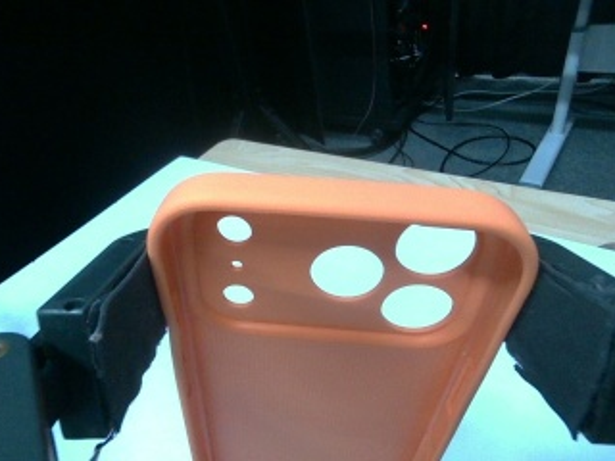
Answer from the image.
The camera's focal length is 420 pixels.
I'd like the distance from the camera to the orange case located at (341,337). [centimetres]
about 9.4 cm
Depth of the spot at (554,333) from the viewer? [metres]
about 0.077 m
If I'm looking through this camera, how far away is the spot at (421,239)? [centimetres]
about 40.2 cm
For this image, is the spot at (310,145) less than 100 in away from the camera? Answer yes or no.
yes
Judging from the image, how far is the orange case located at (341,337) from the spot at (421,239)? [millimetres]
about 324 mm
